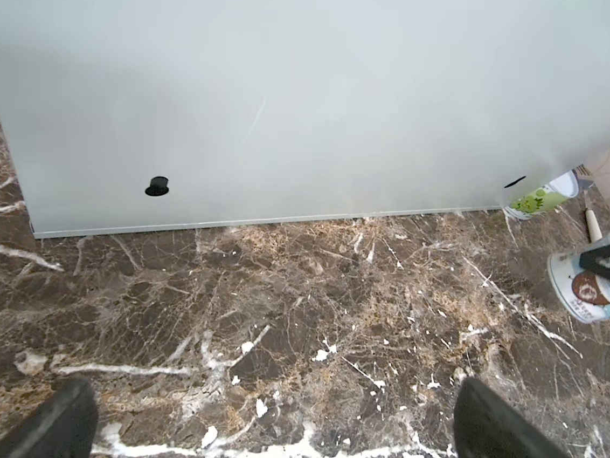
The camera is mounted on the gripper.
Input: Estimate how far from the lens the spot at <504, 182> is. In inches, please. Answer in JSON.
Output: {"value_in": 16}
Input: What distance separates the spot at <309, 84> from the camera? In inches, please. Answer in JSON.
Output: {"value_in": 7}
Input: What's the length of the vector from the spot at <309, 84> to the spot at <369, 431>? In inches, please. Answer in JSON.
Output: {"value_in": 10}
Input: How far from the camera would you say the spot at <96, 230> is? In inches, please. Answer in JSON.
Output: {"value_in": 10}
